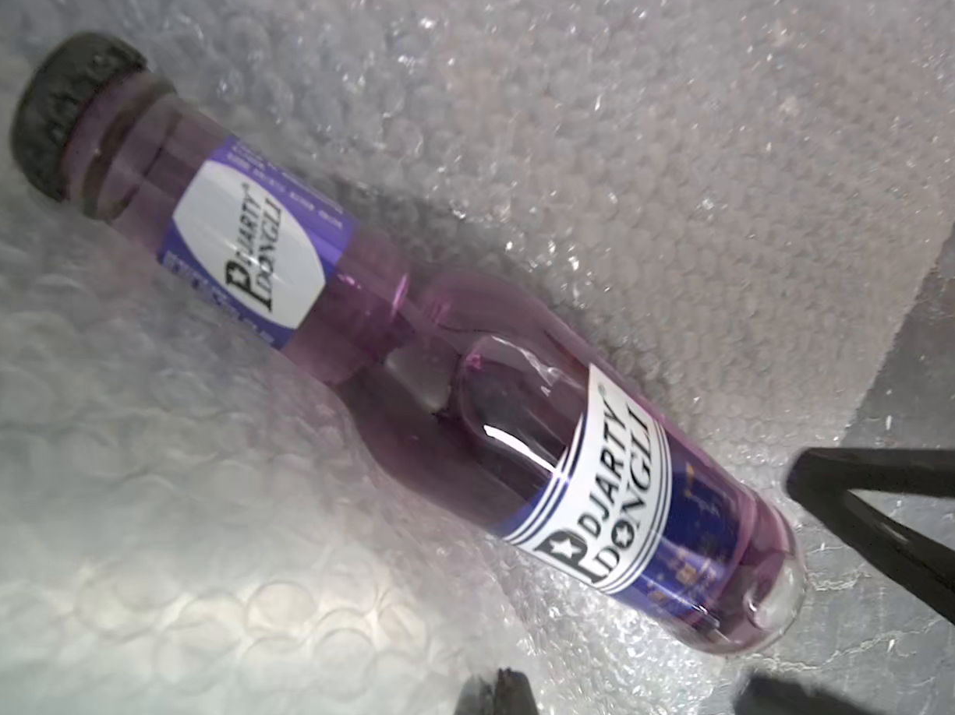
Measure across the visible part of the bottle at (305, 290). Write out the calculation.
Real size: about 20.7 cm
Edges: (17, 110), (801, 600)
Size in pixels = sqrt((801 - 17)^2 + (600 - 110)^2) = 925 px
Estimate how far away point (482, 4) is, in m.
0.149
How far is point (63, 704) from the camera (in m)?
0.130
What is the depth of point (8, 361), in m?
0.116
